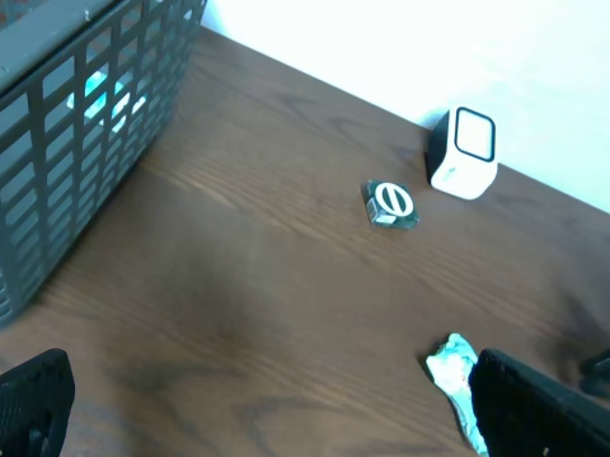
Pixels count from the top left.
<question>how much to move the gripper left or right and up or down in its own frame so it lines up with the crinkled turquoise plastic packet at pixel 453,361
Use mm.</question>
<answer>right: 197 millimetres / down: 252 millimetres</answer>
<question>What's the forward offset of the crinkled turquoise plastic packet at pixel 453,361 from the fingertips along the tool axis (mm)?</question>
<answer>265 millimetres</answer>
